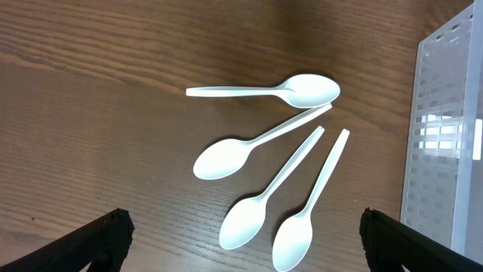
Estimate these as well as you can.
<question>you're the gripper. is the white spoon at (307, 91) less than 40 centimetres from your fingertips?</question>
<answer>yes</answer>
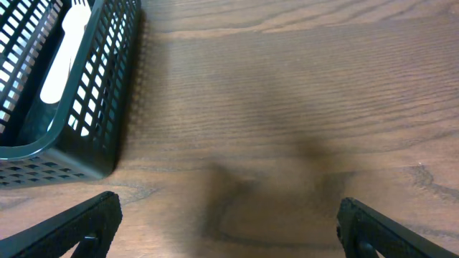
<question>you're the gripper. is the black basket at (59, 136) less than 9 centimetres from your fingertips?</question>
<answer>no</answer>
